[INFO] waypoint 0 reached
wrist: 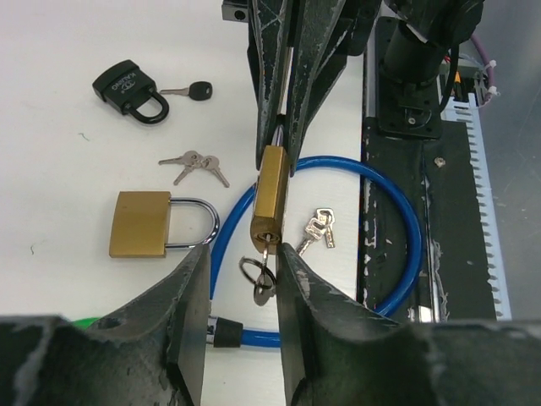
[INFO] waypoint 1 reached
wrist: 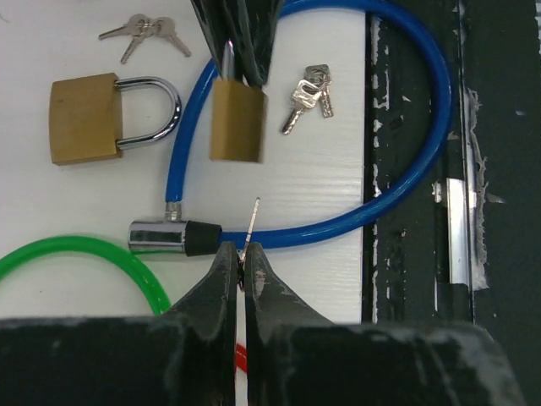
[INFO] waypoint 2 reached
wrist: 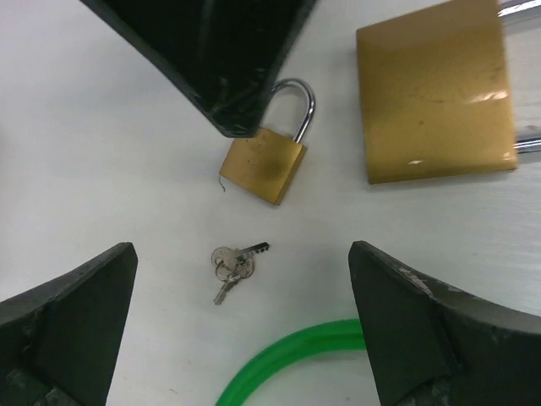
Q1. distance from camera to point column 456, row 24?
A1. 13.6 cm

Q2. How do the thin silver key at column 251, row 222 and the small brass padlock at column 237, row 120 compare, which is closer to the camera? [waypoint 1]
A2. the small brass padlock

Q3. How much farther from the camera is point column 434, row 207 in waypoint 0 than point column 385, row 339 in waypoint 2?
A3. 25.9 cm

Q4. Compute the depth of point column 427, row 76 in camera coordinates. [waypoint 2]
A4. 13.9 cm

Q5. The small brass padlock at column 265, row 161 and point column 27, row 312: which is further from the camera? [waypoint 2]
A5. the small brass padlock at column 265, row 161

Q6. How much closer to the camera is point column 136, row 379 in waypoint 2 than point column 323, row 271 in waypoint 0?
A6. 12.2 cm

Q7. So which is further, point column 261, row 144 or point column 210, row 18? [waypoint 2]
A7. point column 261, row 144

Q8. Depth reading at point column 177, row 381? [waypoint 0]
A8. 7.5 cm

